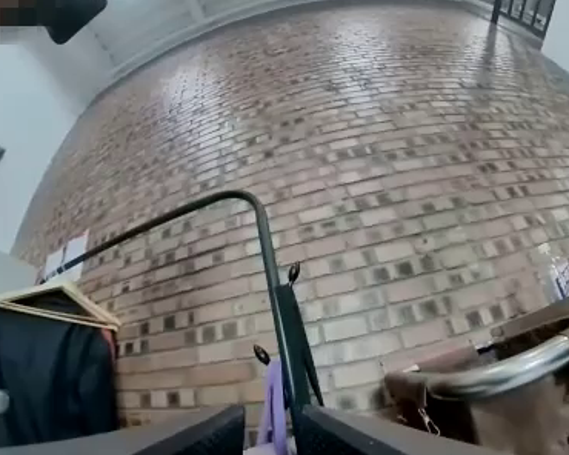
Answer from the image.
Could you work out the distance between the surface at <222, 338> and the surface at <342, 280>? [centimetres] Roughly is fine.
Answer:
~39 centimetres
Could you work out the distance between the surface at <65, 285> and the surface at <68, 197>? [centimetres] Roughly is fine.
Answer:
~121 centimetres
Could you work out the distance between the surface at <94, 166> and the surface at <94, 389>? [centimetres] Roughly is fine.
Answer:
~162 centimetres
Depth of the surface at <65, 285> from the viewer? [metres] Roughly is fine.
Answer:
~0.61 metres
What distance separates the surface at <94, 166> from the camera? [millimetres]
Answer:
~1470 millimetres
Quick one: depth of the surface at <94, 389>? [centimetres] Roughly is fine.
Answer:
~46 centimetres
